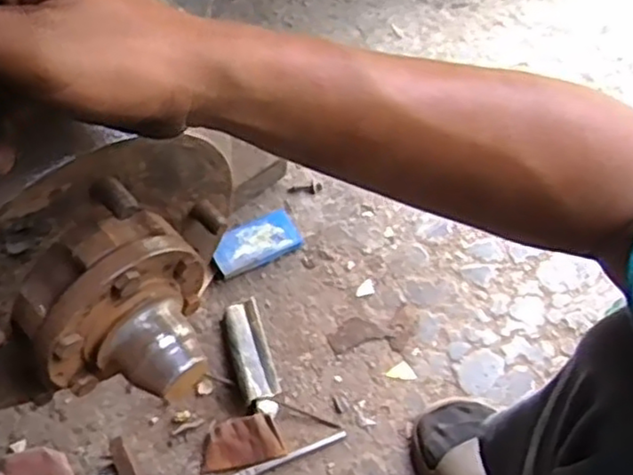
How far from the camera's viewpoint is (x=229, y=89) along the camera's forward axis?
0.934ft

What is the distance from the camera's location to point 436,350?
0.811 meters

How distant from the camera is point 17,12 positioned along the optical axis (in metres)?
0.242

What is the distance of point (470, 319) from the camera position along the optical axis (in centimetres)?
82.7

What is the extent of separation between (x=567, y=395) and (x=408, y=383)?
42.7 centimetres

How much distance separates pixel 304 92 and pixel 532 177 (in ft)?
0.375

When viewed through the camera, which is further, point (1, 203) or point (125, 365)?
point (125, 365)

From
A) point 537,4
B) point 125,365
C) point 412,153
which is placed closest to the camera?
point 412,153

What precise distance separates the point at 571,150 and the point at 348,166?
3.99 inches

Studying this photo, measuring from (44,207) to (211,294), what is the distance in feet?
1.683

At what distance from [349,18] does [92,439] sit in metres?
0.679

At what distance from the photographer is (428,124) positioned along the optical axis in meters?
0.308

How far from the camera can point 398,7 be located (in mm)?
1037

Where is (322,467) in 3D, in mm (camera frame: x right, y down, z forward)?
(6, 253, 766)

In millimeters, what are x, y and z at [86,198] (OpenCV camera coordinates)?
(-126, -21, 376)

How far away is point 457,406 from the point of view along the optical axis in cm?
75.4

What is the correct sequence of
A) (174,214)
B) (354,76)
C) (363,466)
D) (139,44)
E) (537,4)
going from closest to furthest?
(139,44), (354,76), (174,214), (363,466), (537,4)

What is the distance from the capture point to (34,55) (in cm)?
24.3

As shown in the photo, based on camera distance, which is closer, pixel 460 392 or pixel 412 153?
pixel 412 153

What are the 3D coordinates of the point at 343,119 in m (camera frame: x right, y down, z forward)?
(0.012, -0.051, 0.304)

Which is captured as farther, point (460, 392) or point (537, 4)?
point (537, 4)

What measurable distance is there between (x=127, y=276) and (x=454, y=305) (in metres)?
0.542

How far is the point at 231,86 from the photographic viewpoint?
0.933 feet
